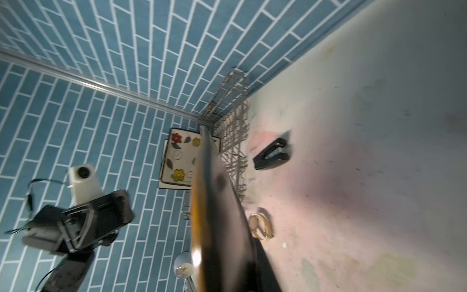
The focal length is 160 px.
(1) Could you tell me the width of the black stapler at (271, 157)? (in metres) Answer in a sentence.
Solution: The black stapler at (271, 157) has a width of 0.051m.
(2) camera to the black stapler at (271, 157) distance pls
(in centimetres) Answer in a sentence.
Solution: Relative to the camera, the black stapler at (271, 157) sits at a depth of 38.8cm.
